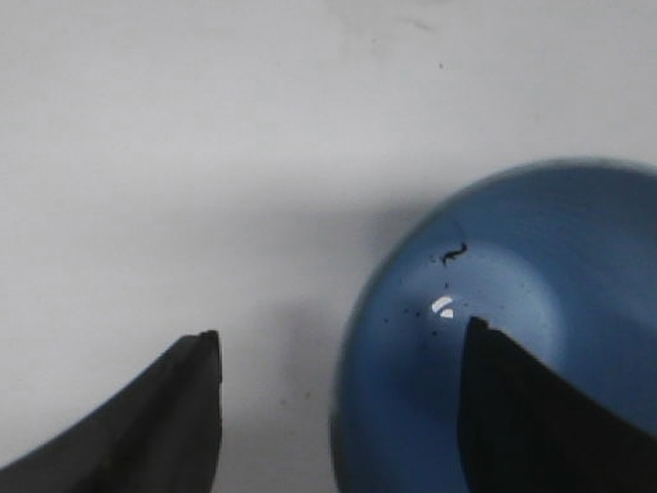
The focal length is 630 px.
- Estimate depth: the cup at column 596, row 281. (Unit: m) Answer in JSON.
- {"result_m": 0.167}
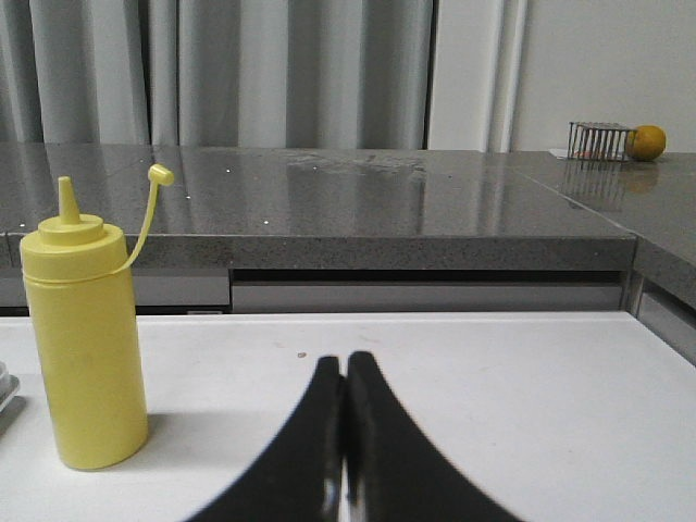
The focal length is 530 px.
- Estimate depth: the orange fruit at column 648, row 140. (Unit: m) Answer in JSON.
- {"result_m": 1.103}
